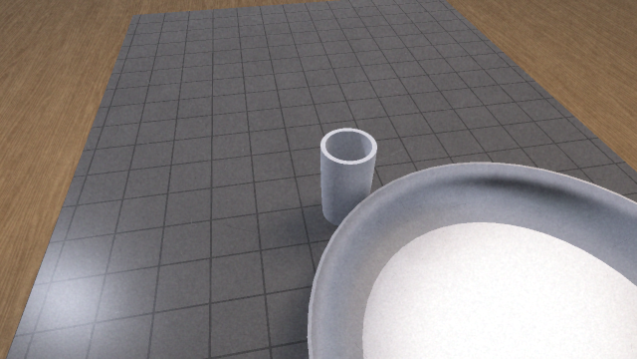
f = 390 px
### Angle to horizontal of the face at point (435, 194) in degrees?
43 degrees

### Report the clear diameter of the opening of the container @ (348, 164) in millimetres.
33 millimeters

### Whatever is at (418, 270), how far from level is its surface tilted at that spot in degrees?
0 degrees

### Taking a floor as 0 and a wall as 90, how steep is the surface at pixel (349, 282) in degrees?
33 degrees

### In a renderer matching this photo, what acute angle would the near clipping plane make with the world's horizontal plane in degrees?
46 degrees

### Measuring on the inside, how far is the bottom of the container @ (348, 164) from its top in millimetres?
67 millimeters

